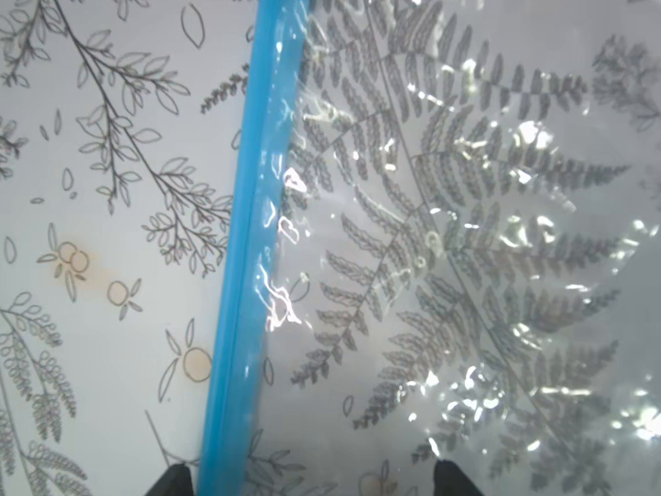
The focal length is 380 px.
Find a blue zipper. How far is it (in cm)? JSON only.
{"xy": [245, 254], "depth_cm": 10.5}
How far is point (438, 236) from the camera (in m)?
0.10
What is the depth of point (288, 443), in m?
0.10
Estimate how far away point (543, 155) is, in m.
0.10
